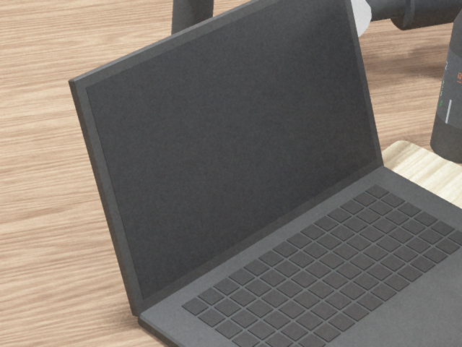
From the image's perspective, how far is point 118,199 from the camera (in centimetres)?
104.1

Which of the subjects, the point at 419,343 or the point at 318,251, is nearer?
the point at 419,343

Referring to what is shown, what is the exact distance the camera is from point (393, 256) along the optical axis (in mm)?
1152

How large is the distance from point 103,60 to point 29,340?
45.3cm

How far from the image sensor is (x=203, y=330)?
1055 mm

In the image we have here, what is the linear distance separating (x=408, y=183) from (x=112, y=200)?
339mm

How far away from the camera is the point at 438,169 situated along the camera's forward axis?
1295 mm

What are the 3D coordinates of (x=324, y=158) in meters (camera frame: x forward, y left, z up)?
(1.210, -0.087, 0.014)

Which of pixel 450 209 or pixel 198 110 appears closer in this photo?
pixel 198 110

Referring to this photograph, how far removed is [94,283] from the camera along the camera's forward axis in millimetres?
1112

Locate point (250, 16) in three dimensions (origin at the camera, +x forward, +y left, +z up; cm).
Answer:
(112.9, -1.7, 13.5)

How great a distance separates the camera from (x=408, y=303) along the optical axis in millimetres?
1103

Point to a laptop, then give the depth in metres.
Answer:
[266, 189], 1.159 metres

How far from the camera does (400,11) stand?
1380 mm

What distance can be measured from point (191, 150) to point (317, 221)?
0.522 ft

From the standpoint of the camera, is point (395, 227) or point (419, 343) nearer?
point (419, 343)

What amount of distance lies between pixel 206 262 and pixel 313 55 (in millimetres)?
221

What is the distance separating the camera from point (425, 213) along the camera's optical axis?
3.968 feet
